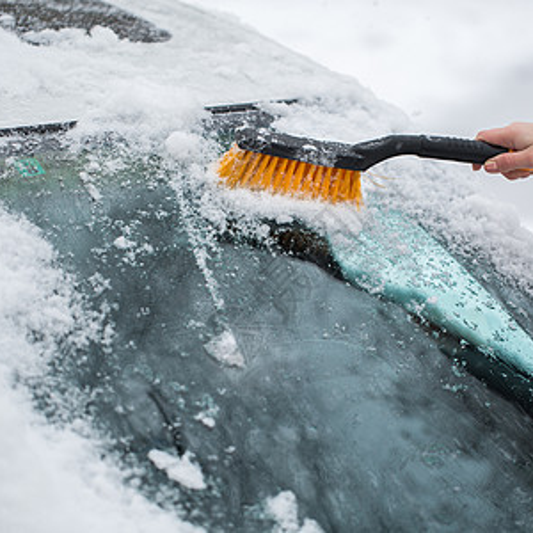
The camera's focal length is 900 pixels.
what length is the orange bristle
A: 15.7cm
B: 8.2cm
A
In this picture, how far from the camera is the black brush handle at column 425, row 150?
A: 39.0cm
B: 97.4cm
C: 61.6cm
B
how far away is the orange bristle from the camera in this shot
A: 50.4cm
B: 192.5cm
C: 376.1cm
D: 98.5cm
D
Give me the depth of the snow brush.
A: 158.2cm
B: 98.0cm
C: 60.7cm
B
